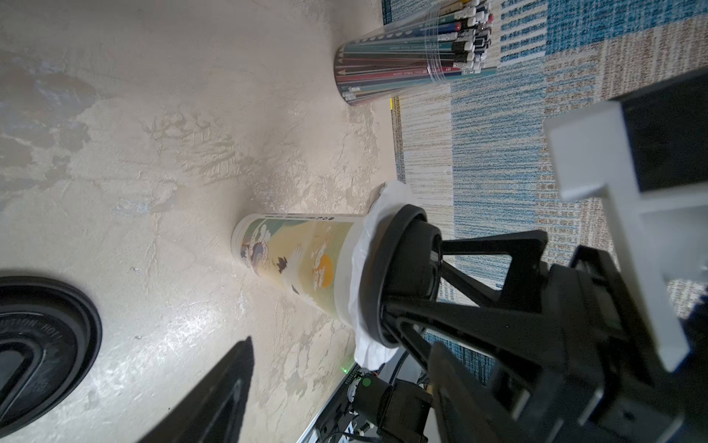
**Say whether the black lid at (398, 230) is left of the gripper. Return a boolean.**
false

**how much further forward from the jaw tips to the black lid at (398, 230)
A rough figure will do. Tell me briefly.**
About 3 inches along the axis.

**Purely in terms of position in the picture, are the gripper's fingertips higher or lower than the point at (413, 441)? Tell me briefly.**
In the picture, the gripper's fingertips appear higher than the point at (413, 441).

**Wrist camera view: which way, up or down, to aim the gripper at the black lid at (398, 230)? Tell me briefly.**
Up, in the image.

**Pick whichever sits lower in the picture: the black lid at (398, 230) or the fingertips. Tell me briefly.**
In the picture, the fingertips appear lower than the black lid at (398, 230).

